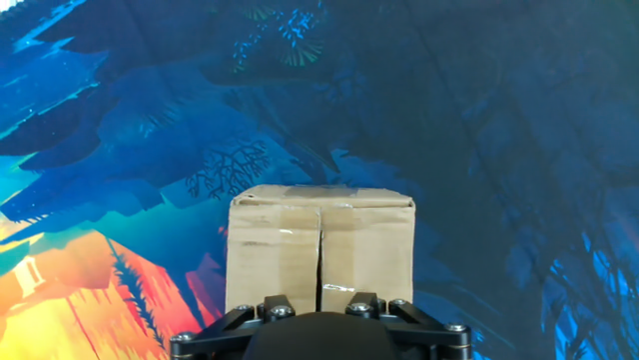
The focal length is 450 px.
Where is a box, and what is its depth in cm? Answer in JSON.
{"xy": [320, 239], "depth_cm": 23.0}
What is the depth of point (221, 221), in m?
0.40
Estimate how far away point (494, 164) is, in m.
0.40
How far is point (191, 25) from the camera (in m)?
0.40
